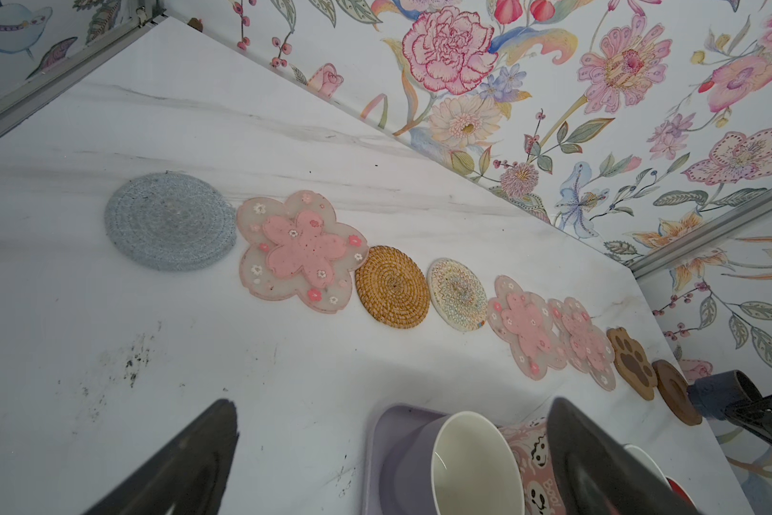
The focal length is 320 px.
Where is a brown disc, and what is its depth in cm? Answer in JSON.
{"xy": [392, 288], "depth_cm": 40.3}
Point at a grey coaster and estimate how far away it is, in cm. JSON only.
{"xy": [169, 218], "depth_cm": 30.9}
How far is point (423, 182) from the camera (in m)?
0.574
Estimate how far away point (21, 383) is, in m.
0.208
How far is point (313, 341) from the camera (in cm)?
32.1
